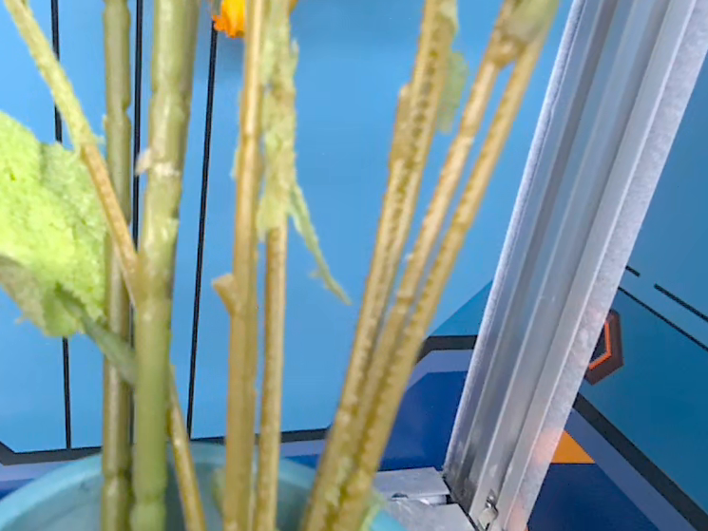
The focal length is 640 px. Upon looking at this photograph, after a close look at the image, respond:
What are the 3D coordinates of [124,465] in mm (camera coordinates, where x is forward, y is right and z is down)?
(83, -31, 26)

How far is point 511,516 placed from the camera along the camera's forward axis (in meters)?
0.444

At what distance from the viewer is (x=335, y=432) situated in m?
0.083

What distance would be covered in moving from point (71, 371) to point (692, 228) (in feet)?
1.038

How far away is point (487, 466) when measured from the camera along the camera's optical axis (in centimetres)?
43.5

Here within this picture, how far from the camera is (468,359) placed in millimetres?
438

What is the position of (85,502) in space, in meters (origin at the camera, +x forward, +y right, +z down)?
(0.086, -0.038, 0.032)

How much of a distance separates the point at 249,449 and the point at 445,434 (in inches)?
15.50

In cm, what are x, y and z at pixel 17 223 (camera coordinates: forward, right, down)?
(7.9, -4.6, -0.5)

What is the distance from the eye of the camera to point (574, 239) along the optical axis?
1.249 feet

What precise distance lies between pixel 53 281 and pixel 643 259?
343 mm

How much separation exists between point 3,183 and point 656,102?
331mm

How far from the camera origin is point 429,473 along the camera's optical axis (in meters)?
0.455

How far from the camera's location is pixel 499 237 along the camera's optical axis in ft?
1.324

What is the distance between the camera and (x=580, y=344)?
1.320ft

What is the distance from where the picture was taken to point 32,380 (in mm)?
326
